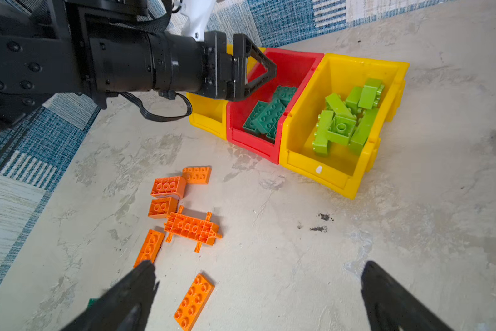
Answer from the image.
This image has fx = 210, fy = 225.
Measured against the claw, the yellow bin at <341, 72> lies right.
The horizontal offset in the image from the tool tip to the orange brick at <187, 313> is 9.9 cm to the left.
Ignoring sideways offset, the yellow bin at <341, 72> is ahead of the fingertips along the tool axis by 30.0 cm.
The along-axis distance from the fingertips to the orange brick at <187, 313> works out to 11.5 cm.
